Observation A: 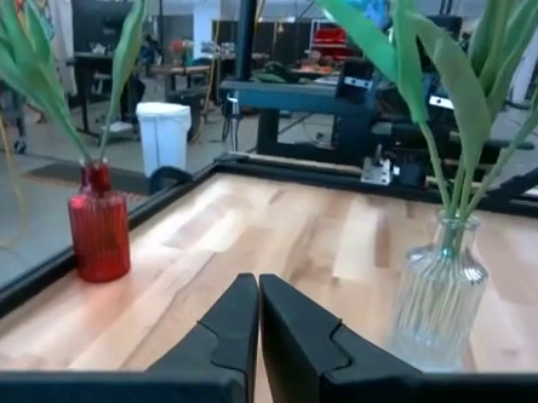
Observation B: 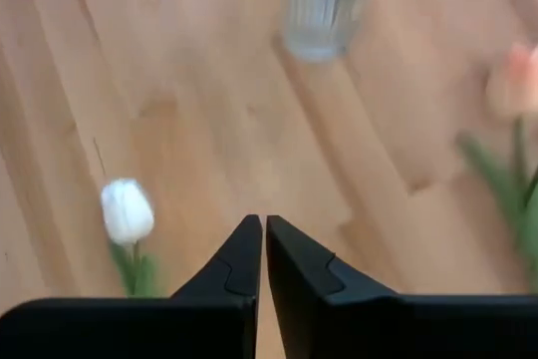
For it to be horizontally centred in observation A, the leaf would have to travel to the left.
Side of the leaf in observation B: right.
